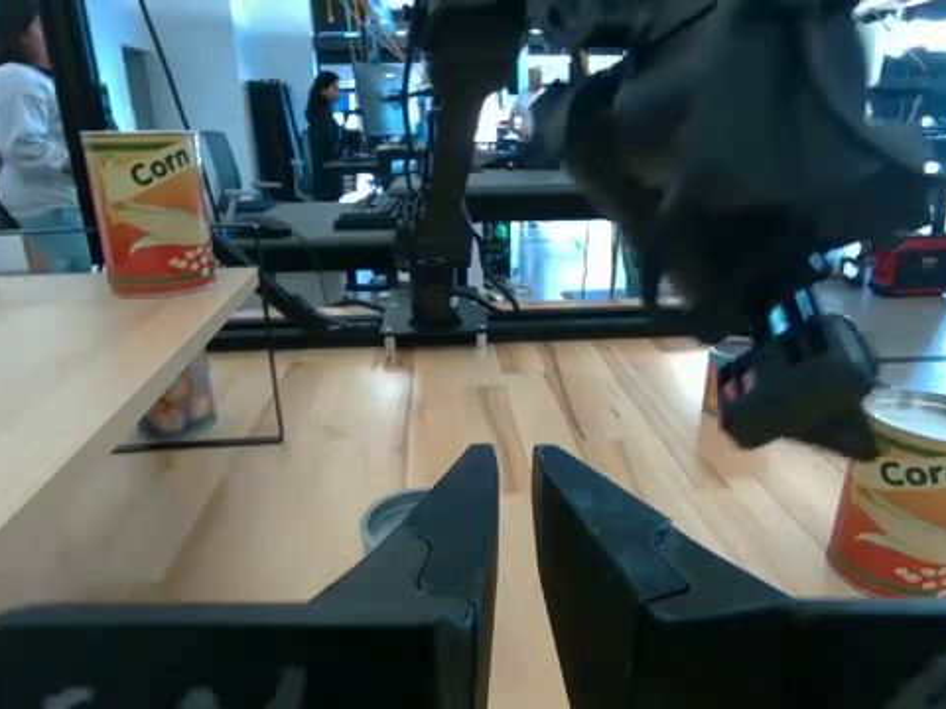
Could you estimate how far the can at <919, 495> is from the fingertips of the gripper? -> 30.9 centimetres.
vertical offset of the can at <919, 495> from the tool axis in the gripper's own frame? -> 12.3 centimetres down.
